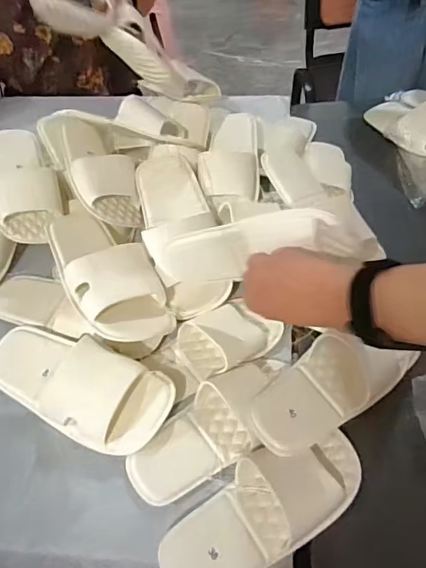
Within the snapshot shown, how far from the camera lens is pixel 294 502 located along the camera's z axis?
44.7cm

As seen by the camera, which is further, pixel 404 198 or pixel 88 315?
pixel 404 198

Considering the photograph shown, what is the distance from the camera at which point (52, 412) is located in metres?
0.56

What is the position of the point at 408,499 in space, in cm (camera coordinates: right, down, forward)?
(22.1, 24.3, 51.3)

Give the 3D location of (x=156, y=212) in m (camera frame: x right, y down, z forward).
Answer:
(-0.086, -0.110, 0.702)

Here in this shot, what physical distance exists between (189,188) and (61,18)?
288 mm

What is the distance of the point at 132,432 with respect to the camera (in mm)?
536

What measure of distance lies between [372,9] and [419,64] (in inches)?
7.42

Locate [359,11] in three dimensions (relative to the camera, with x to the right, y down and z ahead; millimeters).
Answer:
(380, -706, 1169)

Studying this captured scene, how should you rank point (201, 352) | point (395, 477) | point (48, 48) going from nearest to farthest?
point (395, 477), point (201, 352), point (48, 48)

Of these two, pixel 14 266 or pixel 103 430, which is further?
pixel 14 266

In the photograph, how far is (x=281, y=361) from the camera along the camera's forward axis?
610 millimetres

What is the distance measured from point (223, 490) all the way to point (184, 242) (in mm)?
294

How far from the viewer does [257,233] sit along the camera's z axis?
0.50 meters

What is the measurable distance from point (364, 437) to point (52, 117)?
0.70 m

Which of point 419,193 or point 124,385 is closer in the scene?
point 124,385

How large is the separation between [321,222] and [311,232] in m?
0.02

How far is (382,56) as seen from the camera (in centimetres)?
116.6

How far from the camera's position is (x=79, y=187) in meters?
0.71

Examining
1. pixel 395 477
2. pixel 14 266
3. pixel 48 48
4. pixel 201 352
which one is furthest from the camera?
pixel 48 48

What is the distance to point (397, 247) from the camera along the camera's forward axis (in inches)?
29.58

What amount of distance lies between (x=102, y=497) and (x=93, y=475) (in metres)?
0.03

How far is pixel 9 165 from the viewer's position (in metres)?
0.75
